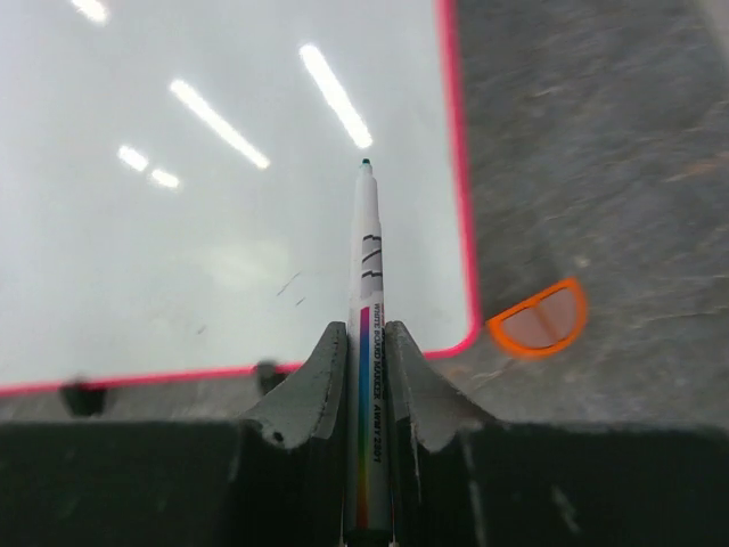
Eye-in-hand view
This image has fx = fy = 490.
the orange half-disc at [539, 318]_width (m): 0.038
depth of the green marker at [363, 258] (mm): 149
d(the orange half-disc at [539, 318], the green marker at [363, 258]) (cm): 20.7
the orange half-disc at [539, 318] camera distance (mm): 320
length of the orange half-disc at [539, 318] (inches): 2.5
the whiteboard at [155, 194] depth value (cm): 28.8
